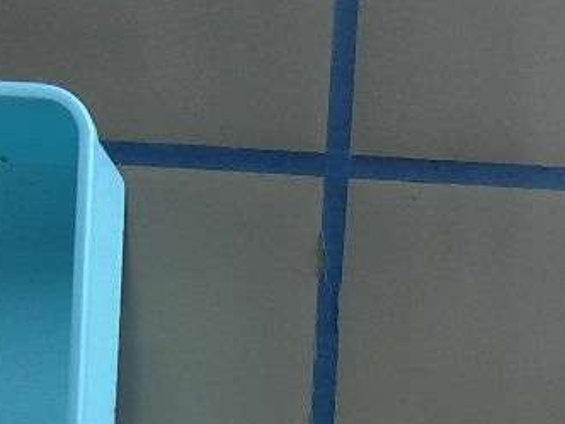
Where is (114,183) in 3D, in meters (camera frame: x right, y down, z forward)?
(-0.063, -0.011, 0.300)

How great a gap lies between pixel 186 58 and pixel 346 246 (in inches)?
4.12

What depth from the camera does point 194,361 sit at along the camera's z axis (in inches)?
13.13

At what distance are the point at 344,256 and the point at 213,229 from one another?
5.7 centimetres

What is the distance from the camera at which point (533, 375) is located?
33.4 cm

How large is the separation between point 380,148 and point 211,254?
8.5 cm

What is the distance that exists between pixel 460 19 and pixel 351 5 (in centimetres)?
4.7

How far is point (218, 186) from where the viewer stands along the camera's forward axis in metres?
0.339

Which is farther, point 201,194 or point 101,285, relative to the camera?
point 201,194

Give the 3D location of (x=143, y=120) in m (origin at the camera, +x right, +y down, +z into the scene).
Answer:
(-0.058, -0.039, 0.341)

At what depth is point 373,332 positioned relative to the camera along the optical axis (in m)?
0.335

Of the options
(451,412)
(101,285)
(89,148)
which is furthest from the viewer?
(451,412)

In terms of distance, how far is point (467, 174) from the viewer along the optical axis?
340mm

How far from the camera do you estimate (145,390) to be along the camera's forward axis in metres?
0.332

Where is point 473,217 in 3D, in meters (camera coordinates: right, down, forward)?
(0.083, 0.002, 0.339)

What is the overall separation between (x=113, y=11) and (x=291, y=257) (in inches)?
5.06

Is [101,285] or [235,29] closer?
[101,285]

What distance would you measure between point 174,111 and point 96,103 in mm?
33

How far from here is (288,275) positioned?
337mm

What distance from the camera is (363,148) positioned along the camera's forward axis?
0.341 m

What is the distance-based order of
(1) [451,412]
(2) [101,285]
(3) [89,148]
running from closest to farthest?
1. (3) [89,148]
2. (2) [101,285]
3. (1) [451,412]

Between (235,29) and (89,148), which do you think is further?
(235,29)

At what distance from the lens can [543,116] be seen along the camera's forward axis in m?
0.342
